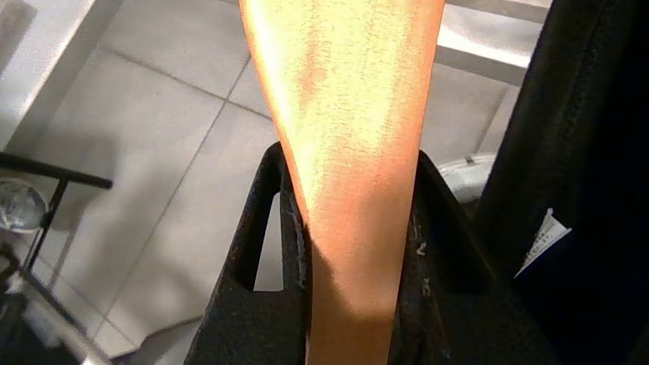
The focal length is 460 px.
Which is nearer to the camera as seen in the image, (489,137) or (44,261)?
(489,137)

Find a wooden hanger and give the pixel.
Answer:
(340, 53)

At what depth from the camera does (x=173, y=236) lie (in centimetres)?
113.8

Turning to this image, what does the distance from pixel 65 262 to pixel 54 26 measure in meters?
0.681

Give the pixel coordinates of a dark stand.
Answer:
(55, 170)

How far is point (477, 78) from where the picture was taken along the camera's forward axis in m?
0.889

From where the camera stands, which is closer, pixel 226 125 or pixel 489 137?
pixel 489 137

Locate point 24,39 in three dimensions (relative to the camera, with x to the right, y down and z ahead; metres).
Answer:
(-0.839, -0.399, 1.232)

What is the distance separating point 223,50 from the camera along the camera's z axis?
1.244 meters

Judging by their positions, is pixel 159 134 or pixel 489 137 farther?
pixel 159 134

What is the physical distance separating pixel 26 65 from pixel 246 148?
72.9 cm

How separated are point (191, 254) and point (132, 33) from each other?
81.2 centimetres

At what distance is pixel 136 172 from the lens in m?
1.268

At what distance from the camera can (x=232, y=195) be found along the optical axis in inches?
42.89

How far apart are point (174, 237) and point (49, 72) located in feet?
2.224

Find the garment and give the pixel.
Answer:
(647, 160)

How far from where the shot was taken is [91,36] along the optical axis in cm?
139.6

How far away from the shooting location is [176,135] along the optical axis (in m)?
1.235

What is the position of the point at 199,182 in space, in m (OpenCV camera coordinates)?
(-0.319, -0.001, 1.153)

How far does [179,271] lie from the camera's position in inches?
43.25
